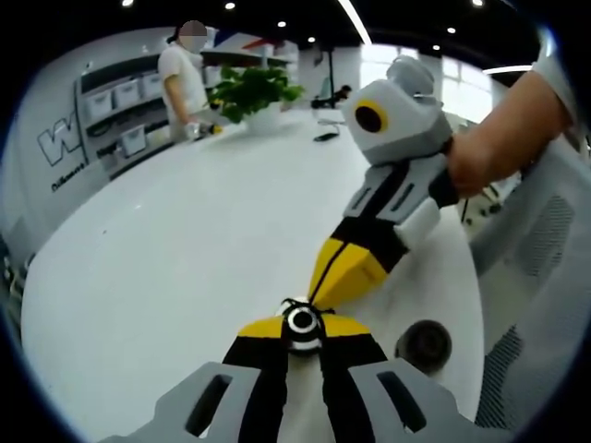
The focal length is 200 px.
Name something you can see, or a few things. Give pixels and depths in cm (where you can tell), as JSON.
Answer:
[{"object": "green plant", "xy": [248, 87], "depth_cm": 54.2}, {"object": "small metal wheel", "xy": [302, 321], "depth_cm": 12.2}, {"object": "person", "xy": [184, 79]}]

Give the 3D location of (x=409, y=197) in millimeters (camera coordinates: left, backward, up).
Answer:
(-71, -111, 19)

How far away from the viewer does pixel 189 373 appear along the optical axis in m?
0.100

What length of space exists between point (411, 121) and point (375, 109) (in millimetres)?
28

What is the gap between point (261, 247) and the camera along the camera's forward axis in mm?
209

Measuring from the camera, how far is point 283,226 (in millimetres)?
236

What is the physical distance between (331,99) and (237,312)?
2.075 m

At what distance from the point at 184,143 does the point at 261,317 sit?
1101 mm

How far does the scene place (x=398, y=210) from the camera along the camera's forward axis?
11.1 cm

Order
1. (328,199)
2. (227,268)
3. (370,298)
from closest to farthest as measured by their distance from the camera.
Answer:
(370,298) < (227,268) < (328,199)

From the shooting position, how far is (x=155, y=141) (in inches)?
65.46

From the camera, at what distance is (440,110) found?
10.0cm

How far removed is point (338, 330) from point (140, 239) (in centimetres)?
30.7

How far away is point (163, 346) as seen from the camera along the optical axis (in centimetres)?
11.5

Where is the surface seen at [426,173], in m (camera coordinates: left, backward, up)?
(-0.087, -0.110, 0.037)

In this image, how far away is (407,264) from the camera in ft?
0.572

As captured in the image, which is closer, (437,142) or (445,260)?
(437,142)

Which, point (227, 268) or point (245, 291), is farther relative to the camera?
point (227, 268)
